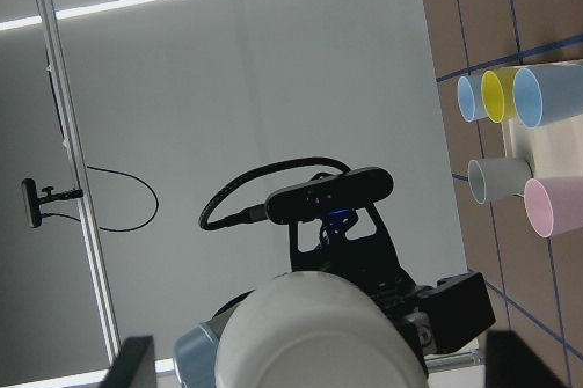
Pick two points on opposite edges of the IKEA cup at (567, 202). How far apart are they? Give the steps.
Actual span ≈ 6.5 cm
Endpoints: (566, 178), (569, 230)
Span in the image = √((569 − 566)² + (230 − 178)²) = 52 px
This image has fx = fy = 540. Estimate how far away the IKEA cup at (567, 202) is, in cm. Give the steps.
Distance = focal length × actual span / span in the image = 540 × 6.5 / 52 = 67.5 cm
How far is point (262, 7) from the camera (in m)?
2.229
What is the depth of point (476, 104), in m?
0.865
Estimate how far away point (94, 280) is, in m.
1.349
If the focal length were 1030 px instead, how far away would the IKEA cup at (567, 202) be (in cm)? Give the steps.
Distance = focal length × actual span / span in the image = 1030 × 6.5 / 52 = 128.8 cm
